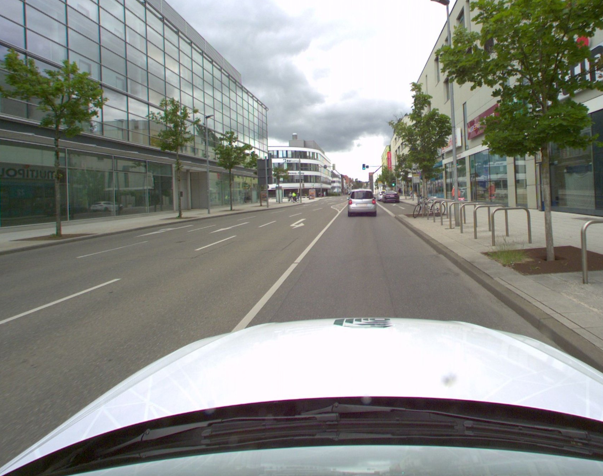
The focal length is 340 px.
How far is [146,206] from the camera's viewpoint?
28.4m

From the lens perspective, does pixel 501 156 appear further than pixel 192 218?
No

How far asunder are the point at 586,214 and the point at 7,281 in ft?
55.0

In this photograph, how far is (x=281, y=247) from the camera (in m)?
9.56

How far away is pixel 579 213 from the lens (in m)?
11.5

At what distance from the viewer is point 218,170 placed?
4051cm

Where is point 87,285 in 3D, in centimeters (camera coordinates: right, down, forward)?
(-375, 76, 713)

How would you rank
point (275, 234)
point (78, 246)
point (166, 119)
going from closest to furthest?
1. point (275, 234)
2. point (78, 246)
3. point (166, 119)

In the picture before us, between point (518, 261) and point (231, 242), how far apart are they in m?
8.37

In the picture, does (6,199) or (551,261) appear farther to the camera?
(6,199)

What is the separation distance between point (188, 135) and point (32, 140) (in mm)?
9033

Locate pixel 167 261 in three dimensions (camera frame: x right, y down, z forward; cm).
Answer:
(-308, 48, 901)

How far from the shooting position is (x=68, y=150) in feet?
70.2

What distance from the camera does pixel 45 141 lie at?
18442mm

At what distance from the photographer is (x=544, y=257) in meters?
6.07

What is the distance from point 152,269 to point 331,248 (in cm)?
403

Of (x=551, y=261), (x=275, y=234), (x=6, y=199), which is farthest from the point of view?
(x=6, y=199)

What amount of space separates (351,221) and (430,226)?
493cm

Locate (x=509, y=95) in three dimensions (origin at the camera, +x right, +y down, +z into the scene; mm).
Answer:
(3875, -2591, 5631)

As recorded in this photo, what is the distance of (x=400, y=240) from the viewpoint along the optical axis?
32.6ft

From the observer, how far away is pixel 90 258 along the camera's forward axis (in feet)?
35.3

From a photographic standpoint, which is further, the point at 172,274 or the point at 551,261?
the point at 172,274

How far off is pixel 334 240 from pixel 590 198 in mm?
10422
